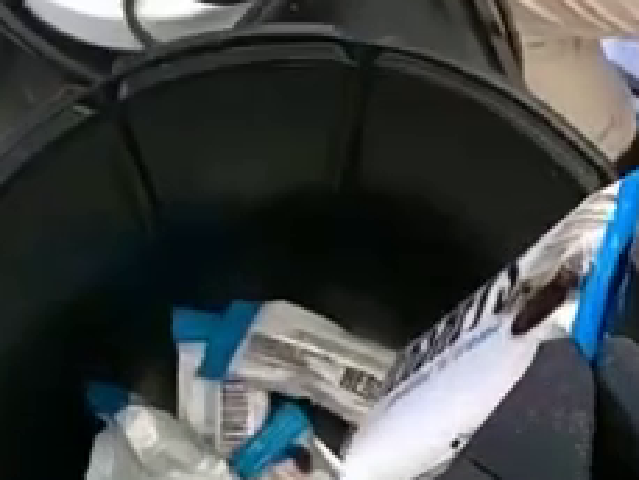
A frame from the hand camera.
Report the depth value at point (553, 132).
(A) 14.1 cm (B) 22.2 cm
B

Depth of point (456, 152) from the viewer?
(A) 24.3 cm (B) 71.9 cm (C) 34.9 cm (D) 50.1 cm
A

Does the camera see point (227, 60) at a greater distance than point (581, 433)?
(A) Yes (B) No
A

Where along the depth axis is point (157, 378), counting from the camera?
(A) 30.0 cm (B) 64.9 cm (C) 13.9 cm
A

